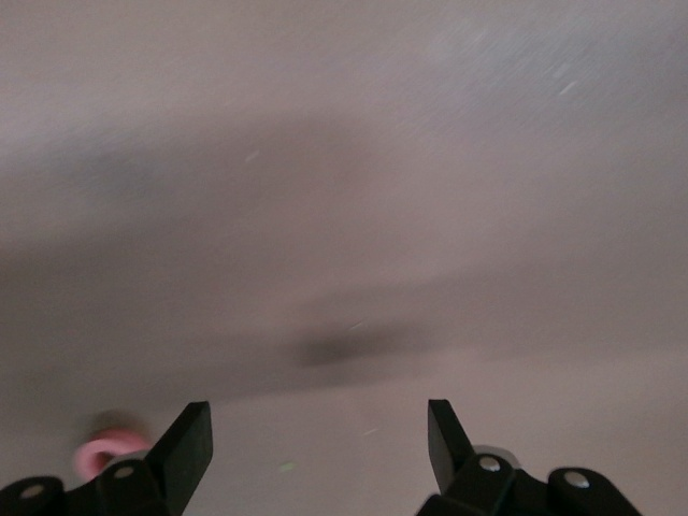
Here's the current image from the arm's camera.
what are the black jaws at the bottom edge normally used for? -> they're used for gripping and picking up objects.
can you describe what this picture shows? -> a robot gripper's two black fingers are over a plain greyish-pink surface with soft shadows, and a blurry pink rounded object with a hole sits by the left finger.
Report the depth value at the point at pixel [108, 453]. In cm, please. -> 21.5 centimetres
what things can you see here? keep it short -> two black gripper fingers, a pink rounded object, a pale surface
